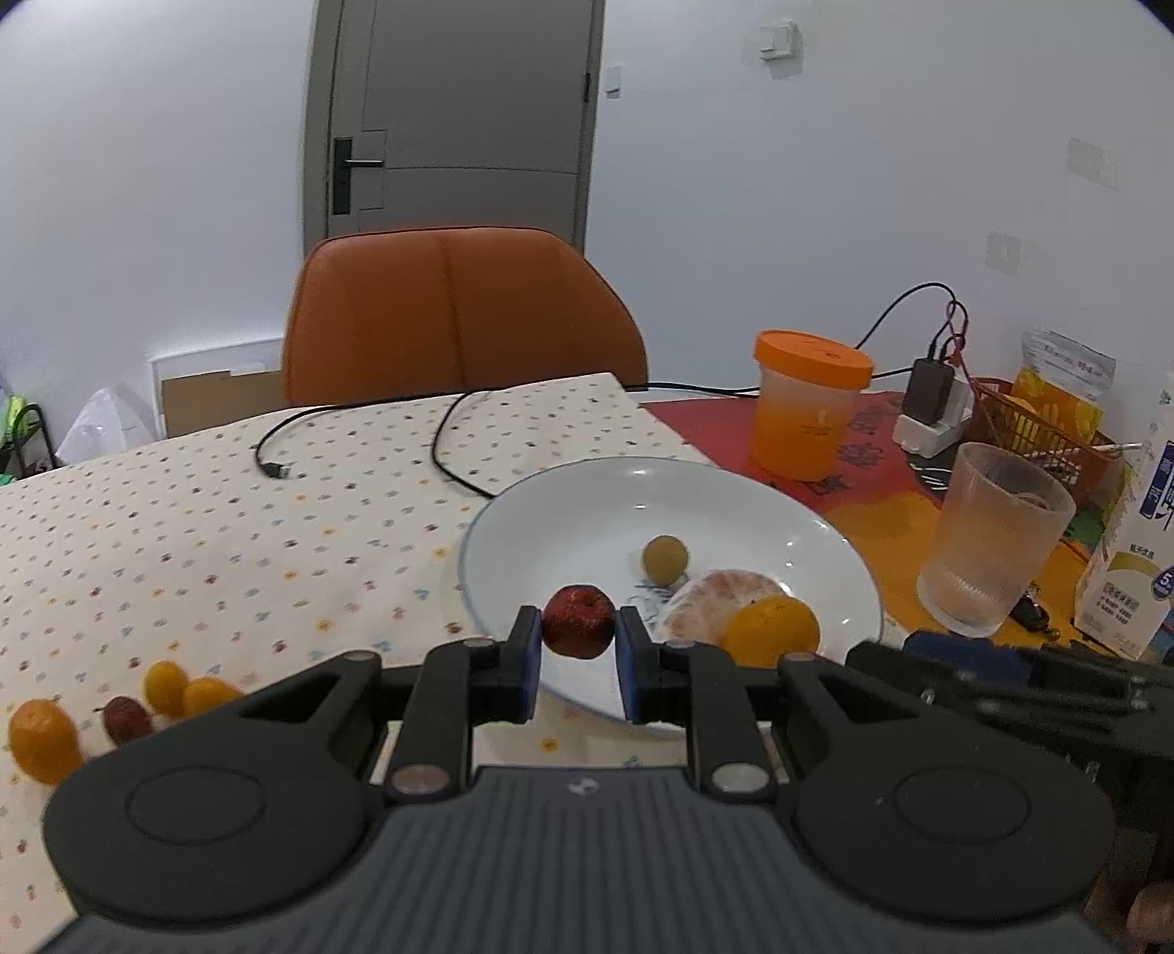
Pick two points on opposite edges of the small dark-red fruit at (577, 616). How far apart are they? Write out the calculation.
Actual size ≈ 2.0 cm
Edges: (576, 657), (579, 584)
Size in the image = √((579 - 576)² + (657 - 584)²) = 73 px
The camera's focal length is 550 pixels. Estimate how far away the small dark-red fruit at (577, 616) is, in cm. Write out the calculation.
Depth = focal length · actual size / size in the image = 550 · 2.0 / 73 = 15.1 cm
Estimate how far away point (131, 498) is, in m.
0.315
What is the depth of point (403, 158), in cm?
129.8
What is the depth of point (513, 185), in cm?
147.1
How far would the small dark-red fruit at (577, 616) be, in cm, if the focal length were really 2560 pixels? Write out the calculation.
Depth = focal length · actual size / size in the image = 2560 · 2.0 / 73 = 70.1 cm
